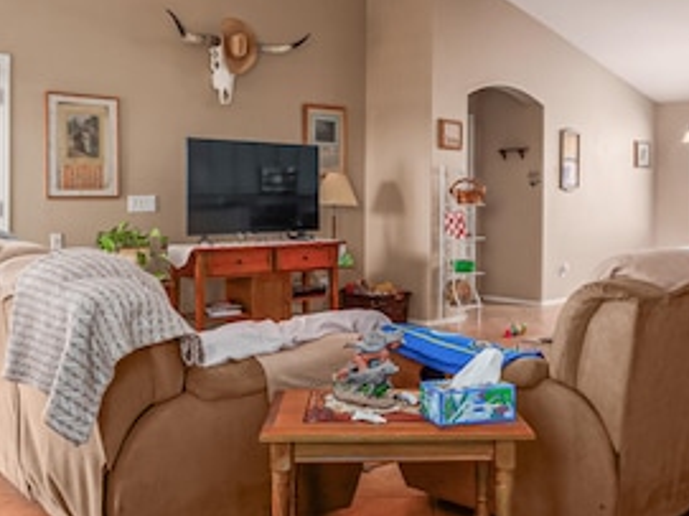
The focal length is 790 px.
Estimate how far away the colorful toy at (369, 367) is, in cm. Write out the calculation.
Opposite edges: (378, 326), (378, 409)
Real size ≈ 23.2 cm
Apparent size = 409 − 326 = 83 px
Distance from the camera = focal length × real size / apparent size = 790 × 23.2 / 83 = 220.8 cm
